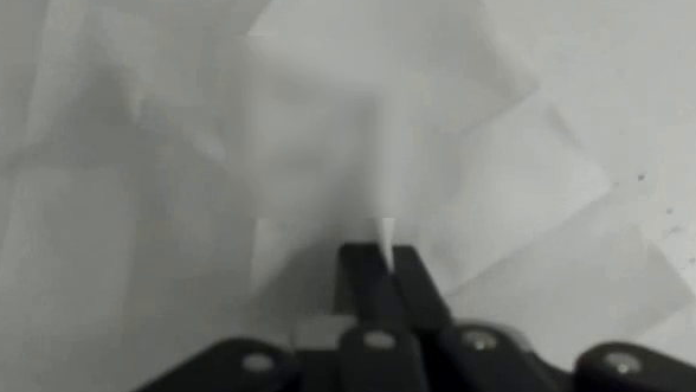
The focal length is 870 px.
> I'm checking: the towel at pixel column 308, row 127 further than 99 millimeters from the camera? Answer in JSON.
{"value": true}
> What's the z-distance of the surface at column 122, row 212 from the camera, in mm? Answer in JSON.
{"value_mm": 174}
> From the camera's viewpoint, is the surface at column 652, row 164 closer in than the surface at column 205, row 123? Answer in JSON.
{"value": false}
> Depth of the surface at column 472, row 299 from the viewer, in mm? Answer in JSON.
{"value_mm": 174}
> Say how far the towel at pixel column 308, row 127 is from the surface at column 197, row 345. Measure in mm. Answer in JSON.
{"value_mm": 49}
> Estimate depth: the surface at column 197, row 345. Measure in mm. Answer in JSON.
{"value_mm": 172}
